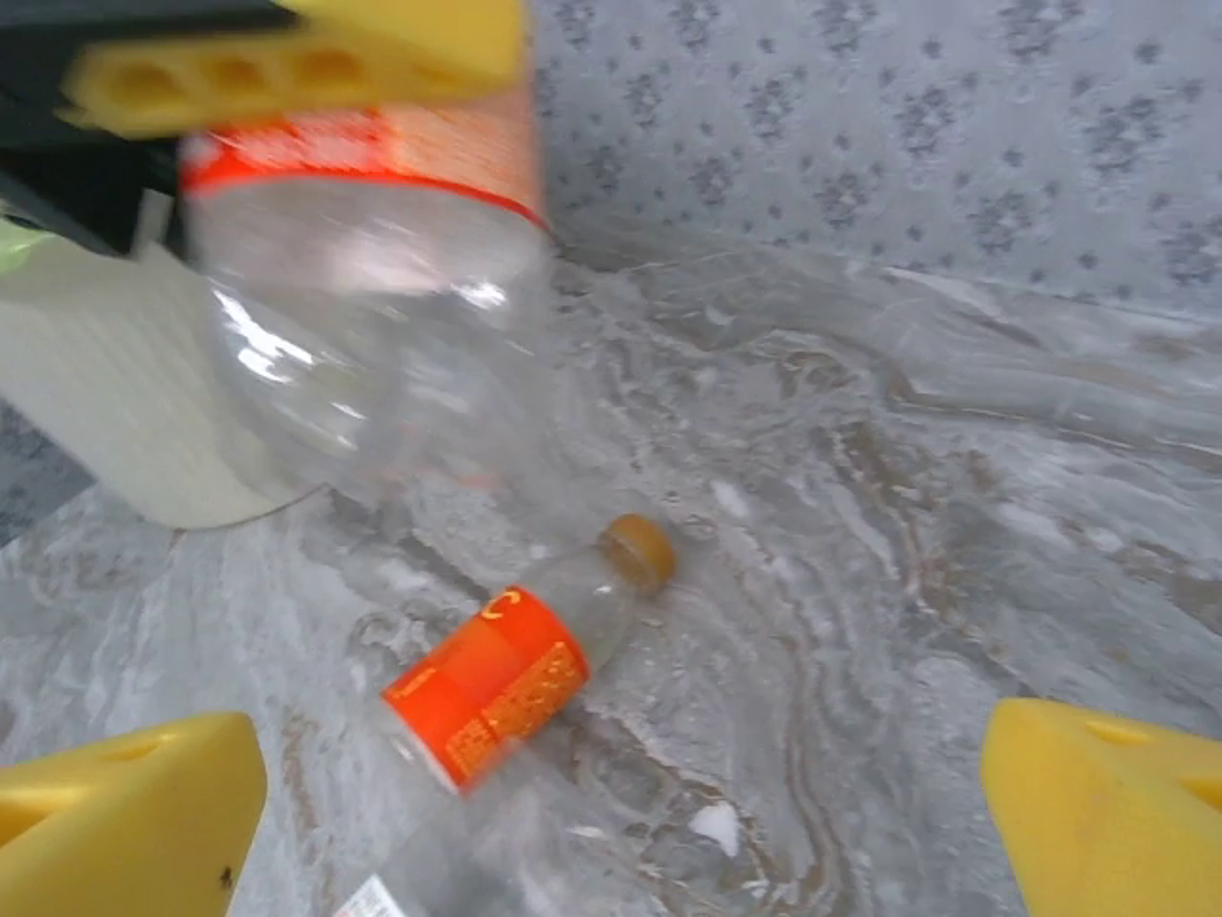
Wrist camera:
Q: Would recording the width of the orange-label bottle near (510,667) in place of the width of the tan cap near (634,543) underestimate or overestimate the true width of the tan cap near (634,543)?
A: overestimate
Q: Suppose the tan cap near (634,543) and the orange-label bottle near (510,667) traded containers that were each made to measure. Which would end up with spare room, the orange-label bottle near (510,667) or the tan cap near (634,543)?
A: the tan cap
